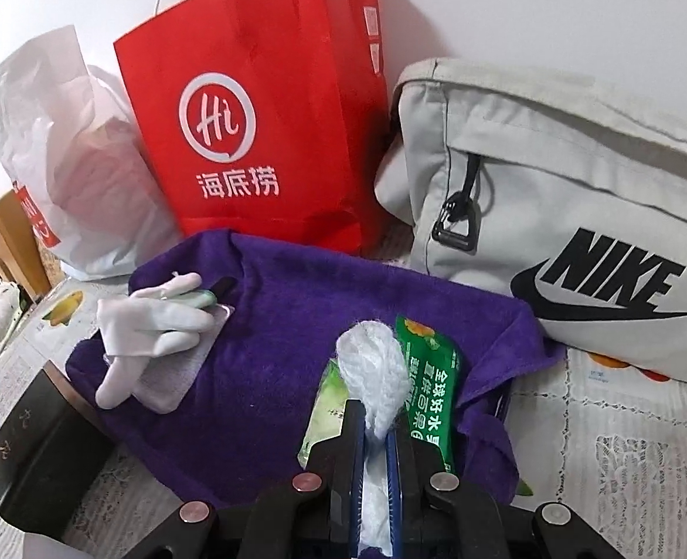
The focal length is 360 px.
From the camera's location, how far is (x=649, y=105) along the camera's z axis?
16.4 centimetres

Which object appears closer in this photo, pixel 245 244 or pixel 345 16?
pixel 345 16

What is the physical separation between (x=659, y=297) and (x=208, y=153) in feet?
1.22

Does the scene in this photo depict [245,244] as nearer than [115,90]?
Yes

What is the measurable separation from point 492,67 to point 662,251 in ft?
0.50

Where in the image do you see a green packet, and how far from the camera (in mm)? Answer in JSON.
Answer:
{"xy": [429, 383], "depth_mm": 200}

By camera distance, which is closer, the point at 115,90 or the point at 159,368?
the point at 159,368

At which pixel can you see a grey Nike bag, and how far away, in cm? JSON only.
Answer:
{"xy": [591, 248], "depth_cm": 17.8}

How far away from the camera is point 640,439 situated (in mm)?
159

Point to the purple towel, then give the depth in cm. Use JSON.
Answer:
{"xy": [280, 319], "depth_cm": 29.4}

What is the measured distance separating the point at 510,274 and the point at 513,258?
14 millimetres

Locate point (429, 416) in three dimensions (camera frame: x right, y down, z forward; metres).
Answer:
(0.047, 0.075, 0.184)

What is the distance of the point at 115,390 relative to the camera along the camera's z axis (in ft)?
0.70

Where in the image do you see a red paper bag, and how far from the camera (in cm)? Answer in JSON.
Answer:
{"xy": [262, 114], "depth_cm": 26.2}

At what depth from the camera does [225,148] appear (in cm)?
29.3

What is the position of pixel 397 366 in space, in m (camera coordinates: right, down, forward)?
(0.017, 0.028, 0.114)

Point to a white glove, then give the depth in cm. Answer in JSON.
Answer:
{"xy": [151, 325], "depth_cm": 25.8}

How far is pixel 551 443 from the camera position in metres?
0.18

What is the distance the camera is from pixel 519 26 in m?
0.24

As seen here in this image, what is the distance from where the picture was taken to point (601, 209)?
0.559 feet

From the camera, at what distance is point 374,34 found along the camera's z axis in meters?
0.27

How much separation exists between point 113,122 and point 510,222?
455 mm
